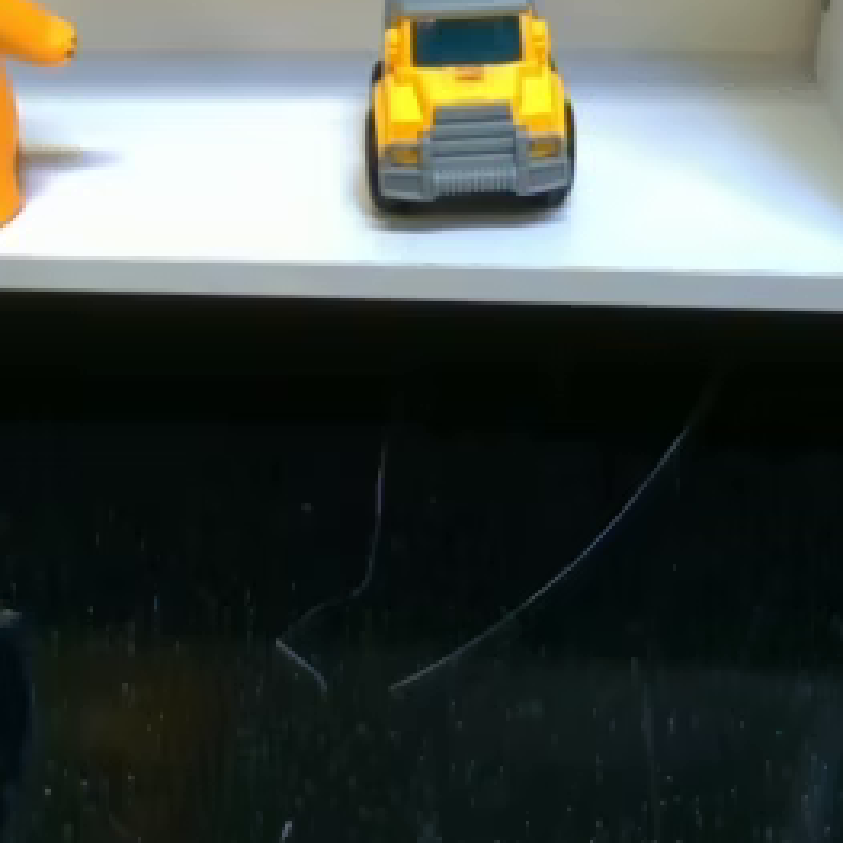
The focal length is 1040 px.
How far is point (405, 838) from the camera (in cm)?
24.6
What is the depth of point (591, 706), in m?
0.278
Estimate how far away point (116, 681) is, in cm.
28.9
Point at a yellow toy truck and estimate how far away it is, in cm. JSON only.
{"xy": [469, 120], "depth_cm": 29.6}
